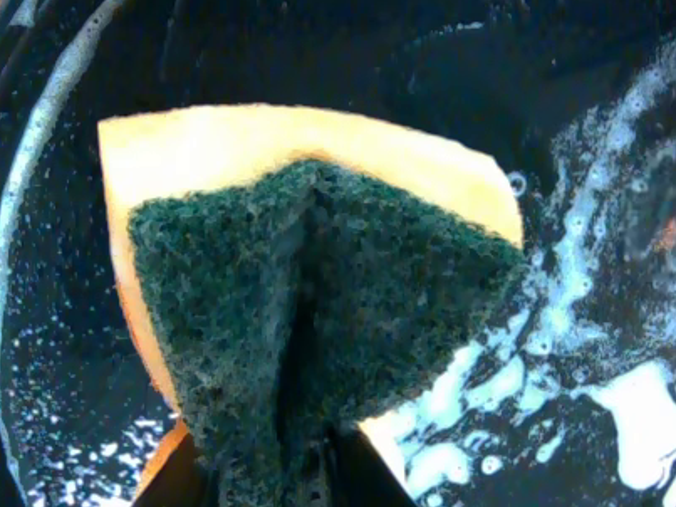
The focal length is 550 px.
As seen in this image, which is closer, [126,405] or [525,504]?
[126,405]

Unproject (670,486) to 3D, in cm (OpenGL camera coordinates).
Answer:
(13.6, -9.6, -24.4)

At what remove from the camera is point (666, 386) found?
0.24 metres

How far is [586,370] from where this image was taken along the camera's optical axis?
224mm

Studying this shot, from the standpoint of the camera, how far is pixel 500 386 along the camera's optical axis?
0.696 ft

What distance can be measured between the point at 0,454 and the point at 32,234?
0.07m

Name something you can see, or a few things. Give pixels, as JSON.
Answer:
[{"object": "green-and-orange sponge", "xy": [311, 296]}]

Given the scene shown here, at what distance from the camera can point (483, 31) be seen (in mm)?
183

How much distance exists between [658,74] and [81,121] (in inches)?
7.82

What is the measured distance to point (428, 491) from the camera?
205mm

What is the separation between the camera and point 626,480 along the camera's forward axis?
0.24m

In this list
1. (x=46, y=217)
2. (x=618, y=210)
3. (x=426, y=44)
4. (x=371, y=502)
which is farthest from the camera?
(x=618, y=210)

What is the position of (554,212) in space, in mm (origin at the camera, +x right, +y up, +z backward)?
(77, 15, -205)

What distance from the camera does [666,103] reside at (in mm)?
211

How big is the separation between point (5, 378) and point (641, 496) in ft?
0.81

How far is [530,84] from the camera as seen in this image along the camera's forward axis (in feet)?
0.63

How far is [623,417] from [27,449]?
221 mm

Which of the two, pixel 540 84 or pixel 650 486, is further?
pixel 650 486
